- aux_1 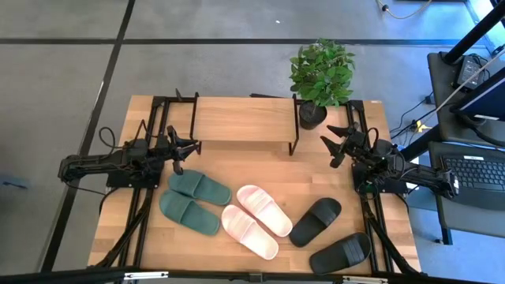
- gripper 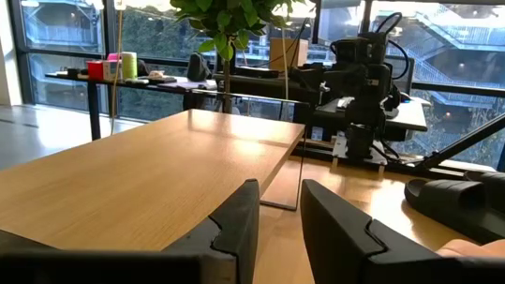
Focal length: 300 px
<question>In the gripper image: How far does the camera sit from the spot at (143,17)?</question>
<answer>138.2 inches.</answer>
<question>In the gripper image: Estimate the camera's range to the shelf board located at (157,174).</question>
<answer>10.0 inches.</answer>
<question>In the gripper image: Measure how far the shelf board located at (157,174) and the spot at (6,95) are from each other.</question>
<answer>205.6 inches.</answer>
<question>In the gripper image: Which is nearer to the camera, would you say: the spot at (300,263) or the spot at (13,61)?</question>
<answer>The spot at (300,263).</answer>
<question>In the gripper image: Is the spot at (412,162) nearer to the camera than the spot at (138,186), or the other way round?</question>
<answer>The spot at (138,186).</answer>
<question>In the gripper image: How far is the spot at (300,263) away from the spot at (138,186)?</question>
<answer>9.6 inches.</answer>
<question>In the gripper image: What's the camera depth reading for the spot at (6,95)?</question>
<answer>165.3 inches.</answer>
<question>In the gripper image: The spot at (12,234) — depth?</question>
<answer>6.4 inches.</answer>
